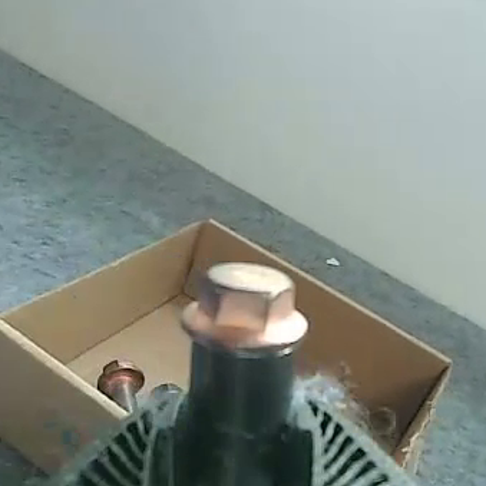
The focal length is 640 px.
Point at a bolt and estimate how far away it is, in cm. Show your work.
Location: (122, 377)
Edge pixels: (102, 373), (138, 391)
Apparent size = √((138 - 102)² + (391 - 373)²) = 40 px
Physical size ≈ 1.7 cm
Depth = focal length × physical size / apparent size = 640 × 1.7 / 40 = 27.2 cm
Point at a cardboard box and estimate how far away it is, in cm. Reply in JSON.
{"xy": [106, 320], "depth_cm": 31.5}
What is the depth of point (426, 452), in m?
0.336
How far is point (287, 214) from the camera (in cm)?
51.8
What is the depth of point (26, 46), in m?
0.593
